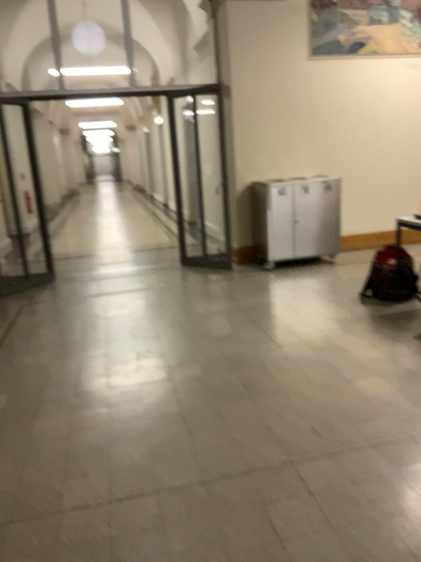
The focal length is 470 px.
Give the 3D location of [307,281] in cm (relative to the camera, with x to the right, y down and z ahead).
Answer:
(101, 6, 488)

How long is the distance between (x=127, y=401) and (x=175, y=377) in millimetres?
389

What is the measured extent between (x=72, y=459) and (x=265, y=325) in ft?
6.50

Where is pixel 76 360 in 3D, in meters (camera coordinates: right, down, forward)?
(-0.96, 0.61, 3.39)

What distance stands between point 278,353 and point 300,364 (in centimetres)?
23

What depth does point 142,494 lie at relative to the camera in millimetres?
1978

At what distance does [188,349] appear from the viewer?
3.47 m

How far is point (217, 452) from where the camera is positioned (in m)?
2.22

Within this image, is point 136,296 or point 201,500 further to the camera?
point 136,296

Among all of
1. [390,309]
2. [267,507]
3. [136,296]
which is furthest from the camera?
[136,296]

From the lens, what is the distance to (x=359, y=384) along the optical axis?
2752mm

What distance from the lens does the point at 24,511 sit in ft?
6.33

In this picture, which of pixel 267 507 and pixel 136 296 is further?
pixel 136 296

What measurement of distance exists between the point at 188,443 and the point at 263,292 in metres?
2.54

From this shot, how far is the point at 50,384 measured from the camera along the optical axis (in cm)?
304

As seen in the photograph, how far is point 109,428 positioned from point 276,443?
2.88ft

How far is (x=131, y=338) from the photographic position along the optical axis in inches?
148

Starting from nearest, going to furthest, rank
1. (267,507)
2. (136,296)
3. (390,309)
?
(267,507) → (390,309) → (136,296)

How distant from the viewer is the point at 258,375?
9.71 feet

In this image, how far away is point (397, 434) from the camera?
2.25 meters

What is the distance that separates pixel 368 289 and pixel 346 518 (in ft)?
9.12

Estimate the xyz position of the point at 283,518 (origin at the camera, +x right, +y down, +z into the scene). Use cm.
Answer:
(28, 93, 179)

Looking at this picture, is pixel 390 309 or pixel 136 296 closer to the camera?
pixel 390 309
